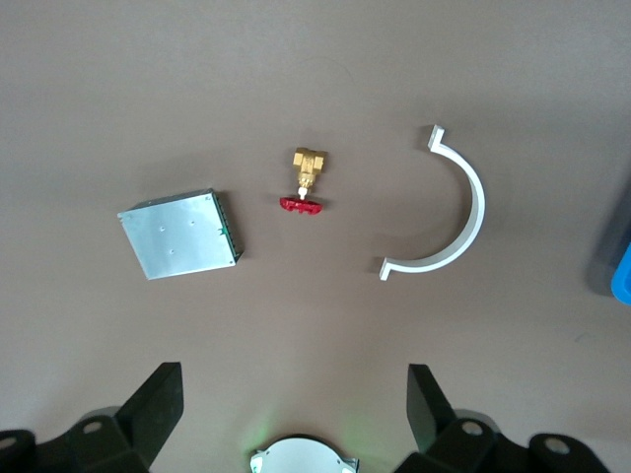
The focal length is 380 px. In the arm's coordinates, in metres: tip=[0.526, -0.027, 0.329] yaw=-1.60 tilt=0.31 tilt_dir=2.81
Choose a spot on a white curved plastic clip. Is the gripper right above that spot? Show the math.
White curved plastic clip: pixel (439, 260)
Spot straight below the gripper: (335, 189)
Error right in the image ≈ 0.131 m
Error up in the image ≈ -0.085 m
Image right, in the arm's axes = (cos(yaw), sin(yaw)) = (cos(-1.60), sin(-1.60)) = (-0.029, -1.000)
Image up, in the arm's axes = (-sin(yaw), cos(yaw)) = (1.000, -0.029)
Move = error right · image right + error up · image up = 0.131 · (-0.029, -1.000) + (-0.085) · (1.000, -0.029) = (-0.089, -0.129) m
Target = tip + move = (0.526, -0.027) + (-0.089, -0.129) = (0.437, -0.156) m
Distance to move = √((-0.089)² + (-0.129)²) = 0.157 m
Lined up (within 0.02 m)? 0.157 ≥ 0.02, so no
